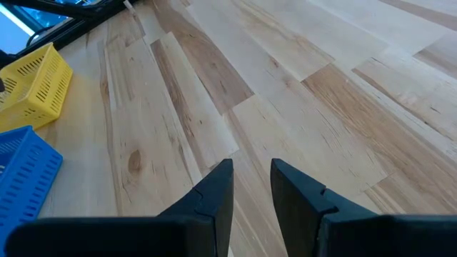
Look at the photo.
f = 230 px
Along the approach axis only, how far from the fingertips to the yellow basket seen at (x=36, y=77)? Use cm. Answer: 25.8 cm
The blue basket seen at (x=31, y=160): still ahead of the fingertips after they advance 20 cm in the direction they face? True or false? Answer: False
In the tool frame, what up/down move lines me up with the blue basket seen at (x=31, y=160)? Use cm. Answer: 7.1 cm down
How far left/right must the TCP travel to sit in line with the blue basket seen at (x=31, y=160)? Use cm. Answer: 24.2 cm left
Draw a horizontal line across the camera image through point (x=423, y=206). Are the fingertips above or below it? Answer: Above
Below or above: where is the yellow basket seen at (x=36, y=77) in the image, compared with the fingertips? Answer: Above
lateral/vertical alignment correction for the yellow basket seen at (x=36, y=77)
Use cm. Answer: 31.0 cm left and 0.6 cm up
